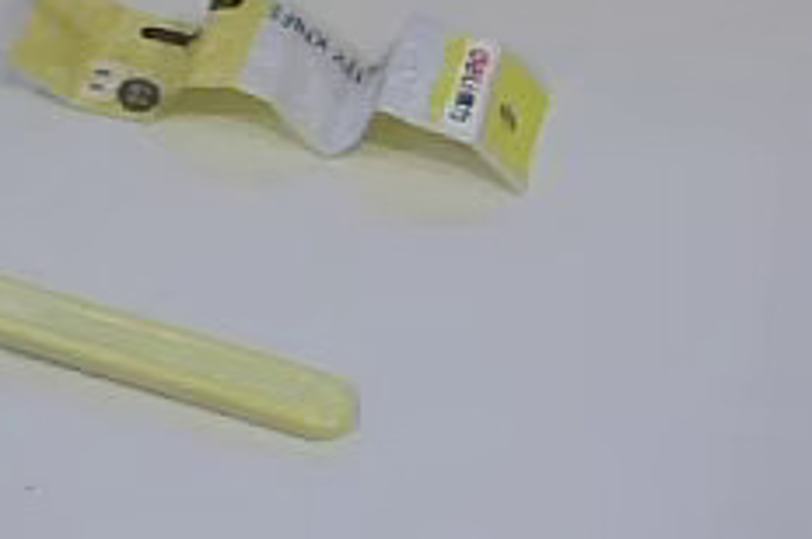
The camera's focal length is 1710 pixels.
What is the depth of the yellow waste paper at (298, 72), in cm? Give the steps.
Physical size ≈ 13.9 cm
Endpoints: (27, 24), (543, 116)
Apparent size = √((543 - 27)² + (116 - 24)²) = 524 px
Depth = focal length × physical size / apparent size = 1710 × 13.9 / 524 = 45.4 cm
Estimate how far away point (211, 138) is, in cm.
44.3
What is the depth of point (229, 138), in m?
0.44
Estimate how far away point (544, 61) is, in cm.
46.3
